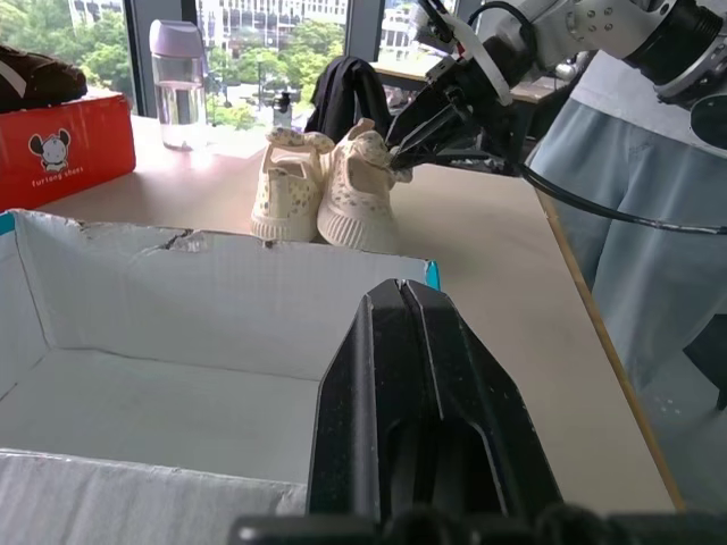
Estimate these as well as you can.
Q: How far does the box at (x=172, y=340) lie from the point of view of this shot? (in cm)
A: It's about 24.6 cm away.
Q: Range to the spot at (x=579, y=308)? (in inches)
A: It's 14.5 in away.
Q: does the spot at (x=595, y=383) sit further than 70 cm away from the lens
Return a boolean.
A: False
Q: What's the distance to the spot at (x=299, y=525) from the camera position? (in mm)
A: The depth is 47 mm.
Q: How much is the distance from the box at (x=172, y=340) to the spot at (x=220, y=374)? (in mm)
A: ~32 mm
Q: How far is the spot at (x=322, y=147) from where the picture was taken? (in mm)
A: 431 mm or so.
